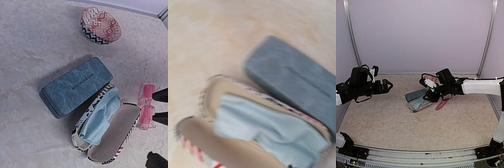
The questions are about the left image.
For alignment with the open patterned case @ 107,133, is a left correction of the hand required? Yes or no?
no
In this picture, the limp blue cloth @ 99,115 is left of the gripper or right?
right
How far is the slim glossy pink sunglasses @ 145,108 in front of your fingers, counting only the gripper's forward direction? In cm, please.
28.5 cm
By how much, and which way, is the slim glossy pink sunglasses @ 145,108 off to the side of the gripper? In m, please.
0.197 m right
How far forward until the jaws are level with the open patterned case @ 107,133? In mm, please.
206 mm
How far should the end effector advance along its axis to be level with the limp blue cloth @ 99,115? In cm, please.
21.9 cm
